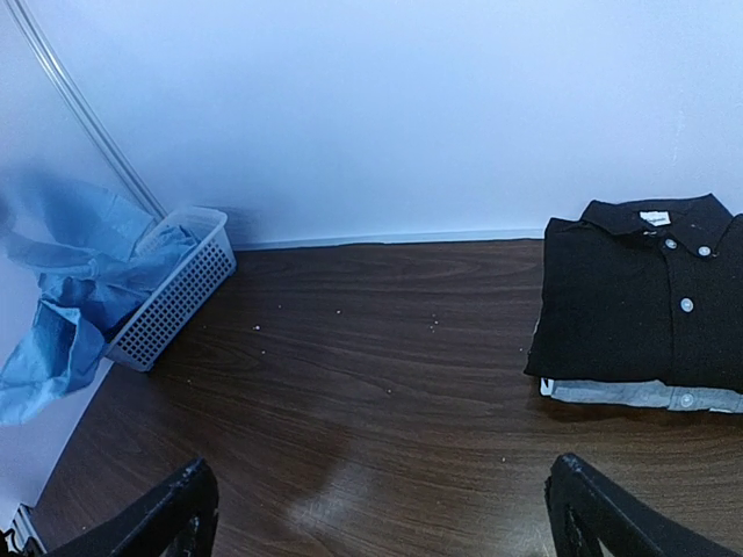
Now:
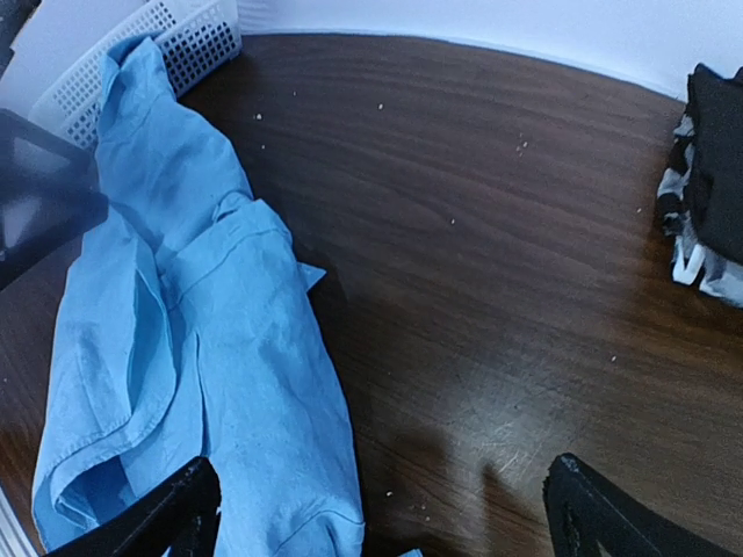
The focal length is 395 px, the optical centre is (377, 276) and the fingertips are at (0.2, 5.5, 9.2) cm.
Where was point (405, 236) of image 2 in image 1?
[360, 406]
